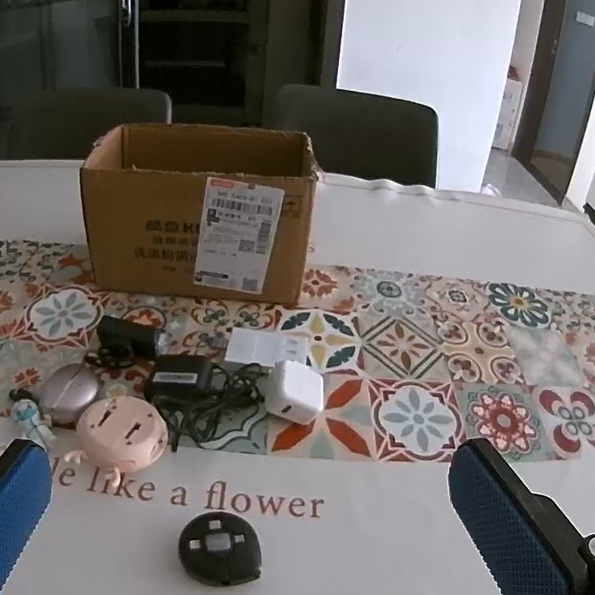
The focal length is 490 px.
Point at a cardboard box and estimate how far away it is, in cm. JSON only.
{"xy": [155, 238], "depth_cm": 50.2}
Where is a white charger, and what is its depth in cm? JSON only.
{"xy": [293, 386], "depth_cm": 40.5}
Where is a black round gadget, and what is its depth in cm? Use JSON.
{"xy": [218, 548], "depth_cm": 29.7}
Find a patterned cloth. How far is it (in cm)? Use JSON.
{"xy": [426, 364], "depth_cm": 48.4}
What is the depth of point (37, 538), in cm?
31.4
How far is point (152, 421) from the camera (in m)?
0.374
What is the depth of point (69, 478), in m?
0.360
